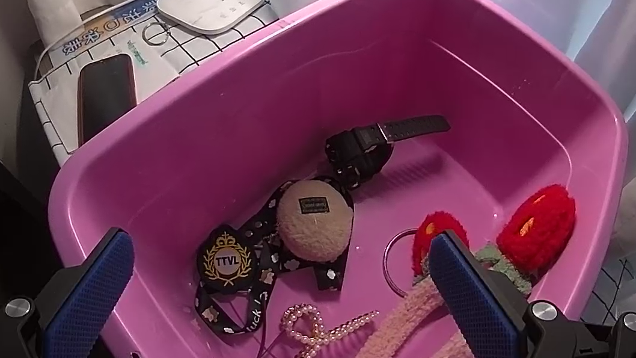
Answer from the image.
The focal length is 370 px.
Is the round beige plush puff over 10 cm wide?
No

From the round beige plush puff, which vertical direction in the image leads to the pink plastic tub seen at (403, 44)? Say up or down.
Up

